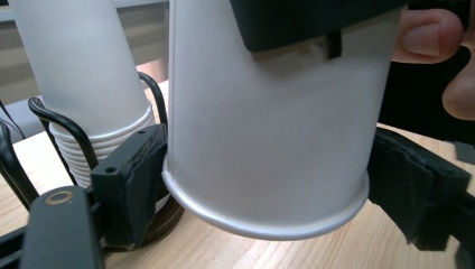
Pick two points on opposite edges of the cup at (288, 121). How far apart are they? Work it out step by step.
True size ≈ 6.1 cm
Endpoints: (169, 115), (374, 126)
Size in pixels = √((374 - 169)² + (126 - 115)²) = 205 px
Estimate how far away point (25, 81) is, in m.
1.149
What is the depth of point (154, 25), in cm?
159.3
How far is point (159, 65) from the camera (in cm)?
194.6
